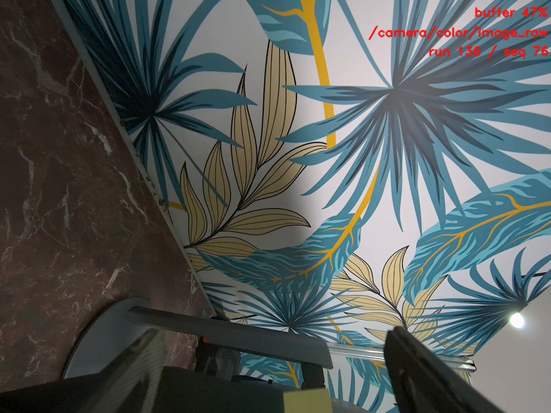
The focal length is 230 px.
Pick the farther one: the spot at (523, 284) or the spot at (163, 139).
The spot at (523, 284)
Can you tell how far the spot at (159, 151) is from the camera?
~0.468 meters
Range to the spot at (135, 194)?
~0.453 meters
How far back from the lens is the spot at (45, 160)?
~0.298 meters
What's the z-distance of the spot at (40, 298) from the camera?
~0.296 meters
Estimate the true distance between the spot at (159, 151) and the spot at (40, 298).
~0.284 meters
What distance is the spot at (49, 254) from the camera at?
~0.304 meters
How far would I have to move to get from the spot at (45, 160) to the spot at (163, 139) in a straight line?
~0.183 meters
